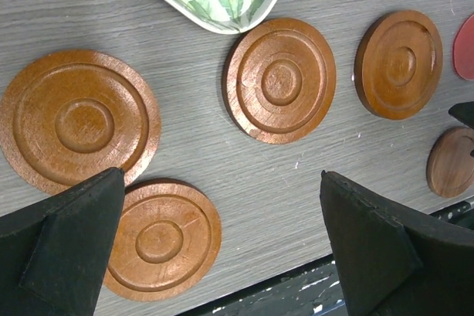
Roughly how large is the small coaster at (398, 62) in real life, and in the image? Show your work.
Real span ~ 10.7 cm
Edge pixels: (398, 11), (398, 119)
Span in pixels = 119 - 11 = 108 px
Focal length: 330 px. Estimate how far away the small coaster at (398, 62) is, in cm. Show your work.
Distance from the camera = focal length * real span / span in pixels = 330 * 10.7 / 108 = 32.7 cm
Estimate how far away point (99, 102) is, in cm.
24.2
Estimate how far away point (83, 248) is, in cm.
10.7
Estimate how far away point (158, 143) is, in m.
0.272
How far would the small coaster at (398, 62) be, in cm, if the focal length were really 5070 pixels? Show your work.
Distance from the camera = focal length * real span / span in pixels = 5070 * 10.7 / 108 = 502.3 cm
